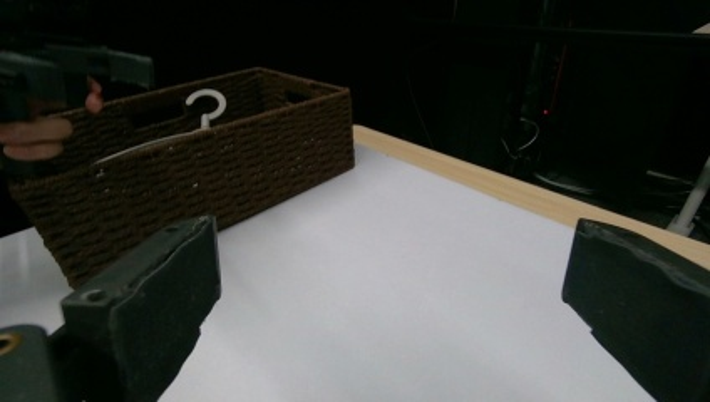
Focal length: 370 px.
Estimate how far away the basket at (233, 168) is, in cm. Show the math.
Real size ≈ 37.4 cm
Edge pixels: (29, 216), (347, 89)
Size in pixels = sqrt((347 - 29)^2 + (216 - 89)^2) = 342 px
Distance = focal length * real size / size in pixels = 370 * 37.4 / 342 = 40.5 cm
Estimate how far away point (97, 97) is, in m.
0.340
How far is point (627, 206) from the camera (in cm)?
141.9
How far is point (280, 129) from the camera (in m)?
0.453
